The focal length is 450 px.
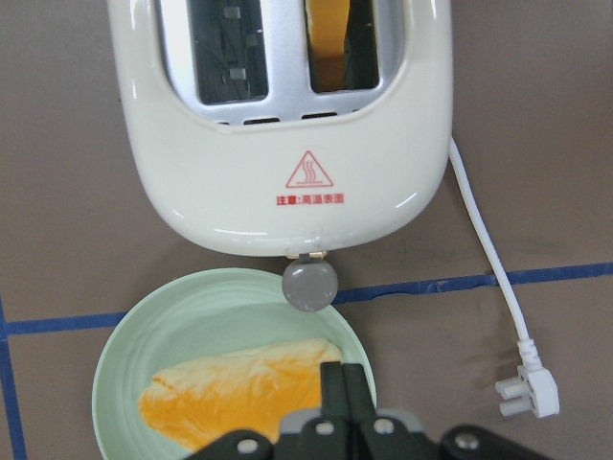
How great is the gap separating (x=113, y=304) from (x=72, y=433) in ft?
0.346

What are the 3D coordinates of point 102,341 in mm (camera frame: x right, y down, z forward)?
(-153, 83, 330)

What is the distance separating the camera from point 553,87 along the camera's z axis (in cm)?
31.9

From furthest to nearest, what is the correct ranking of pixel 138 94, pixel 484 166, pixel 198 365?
pixel 484 166 > pixel 198 365 > pixel 138 94

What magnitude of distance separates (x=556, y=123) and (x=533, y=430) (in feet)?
0.760

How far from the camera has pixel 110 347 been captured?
0.307 metres

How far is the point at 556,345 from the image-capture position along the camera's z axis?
0.334m

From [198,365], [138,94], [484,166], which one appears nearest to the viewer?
[138,94]

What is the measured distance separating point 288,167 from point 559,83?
258mm

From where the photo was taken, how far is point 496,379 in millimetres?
336

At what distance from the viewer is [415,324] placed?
33.2cm

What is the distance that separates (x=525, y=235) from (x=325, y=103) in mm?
228

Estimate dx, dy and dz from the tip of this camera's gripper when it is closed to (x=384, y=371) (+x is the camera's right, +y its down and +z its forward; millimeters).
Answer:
(45, 48, 174)

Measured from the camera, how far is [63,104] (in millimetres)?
316

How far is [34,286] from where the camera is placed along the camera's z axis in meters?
0.326

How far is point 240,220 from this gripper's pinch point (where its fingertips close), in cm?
7.2

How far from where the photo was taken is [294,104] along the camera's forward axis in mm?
166

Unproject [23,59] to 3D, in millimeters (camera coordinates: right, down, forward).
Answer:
(-202, -120, 313)

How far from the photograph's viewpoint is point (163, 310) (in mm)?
315

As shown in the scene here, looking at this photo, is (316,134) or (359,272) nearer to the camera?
(316,134)

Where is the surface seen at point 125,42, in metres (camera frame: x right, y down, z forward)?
(-0.066, -0.068, 0.161)

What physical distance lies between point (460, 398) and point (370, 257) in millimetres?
128

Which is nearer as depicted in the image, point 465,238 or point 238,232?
point 238,232

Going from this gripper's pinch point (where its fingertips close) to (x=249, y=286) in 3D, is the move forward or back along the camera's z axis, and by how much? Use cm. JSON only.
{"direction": "forward", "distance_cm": 15.4}

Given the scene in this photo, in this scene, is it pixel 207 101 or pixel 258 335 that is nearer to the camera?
pixel 207 101

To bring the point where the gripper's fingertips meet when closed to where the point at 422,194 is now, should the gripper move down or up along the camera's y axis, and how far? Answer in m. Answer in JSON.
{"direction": "up", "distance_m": 0.071}

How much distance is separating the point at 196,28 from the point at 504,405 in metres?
0.316
